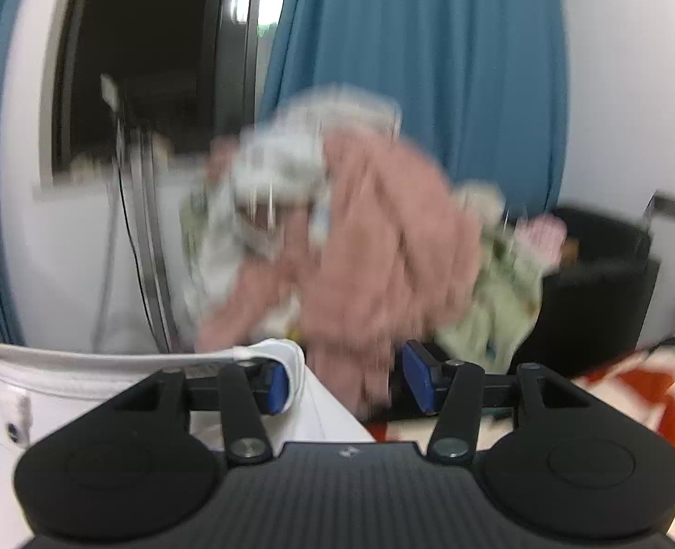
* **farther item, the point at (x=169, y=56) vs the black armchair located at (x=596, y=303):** the point at (x=169, y=56)
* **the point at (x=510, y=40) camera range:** 114.6 cm
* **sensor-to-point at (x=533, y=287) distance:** 84.2 cm
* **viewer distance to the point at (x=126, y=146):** 85.3 cm
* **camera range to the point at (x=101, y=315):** 113.6 cm
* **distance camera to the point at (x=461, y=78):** 116.8 cm
